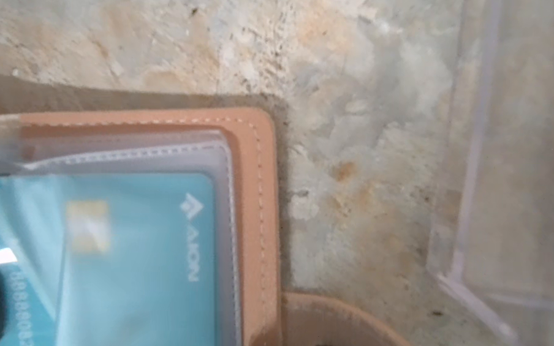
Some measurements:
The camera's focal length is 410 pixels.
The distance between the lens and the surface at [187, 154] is 9.4 centimetres.
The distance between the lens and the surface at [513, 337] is 9.4 centimetres.
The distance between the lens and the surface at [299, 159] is 9.6 centimetres.
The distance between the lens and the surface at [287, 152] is 9.7 centimetres.
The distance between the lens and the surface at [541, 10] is 8.0 centimetres.
